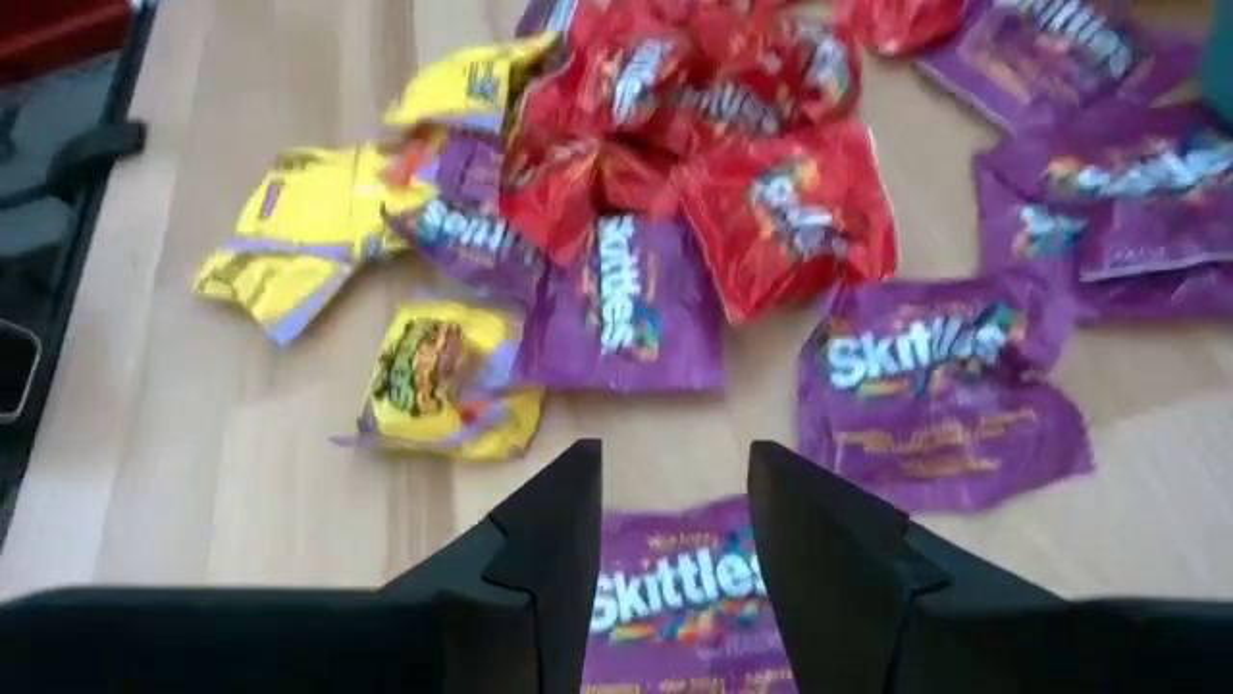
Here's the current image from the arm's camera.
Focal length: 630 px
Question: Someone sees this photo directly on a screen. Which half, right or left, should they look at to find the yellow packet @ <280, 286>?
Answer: left

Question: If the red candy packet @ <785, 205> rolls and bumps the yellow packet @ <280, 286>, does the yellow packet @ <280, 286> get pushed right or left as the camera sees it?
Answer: left

